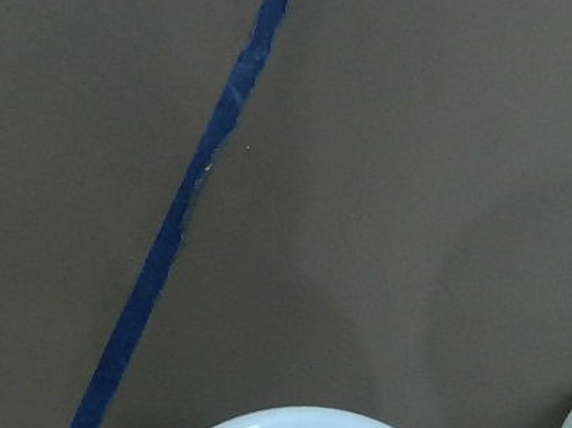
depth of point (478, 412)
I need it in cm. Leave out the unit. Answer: 23.5
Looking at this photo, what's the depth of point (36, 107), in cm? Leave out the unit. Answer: 23.8
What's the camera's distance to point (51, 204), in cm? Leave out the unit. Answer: 23.7
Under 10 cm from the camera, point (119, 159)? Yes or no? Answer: no
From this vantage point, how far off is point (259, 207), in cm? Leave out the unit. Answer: 23.7
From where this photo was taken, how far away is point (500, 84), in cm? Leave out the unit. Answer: 23.9
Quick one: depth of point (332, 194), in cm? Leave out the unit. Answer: 23.8
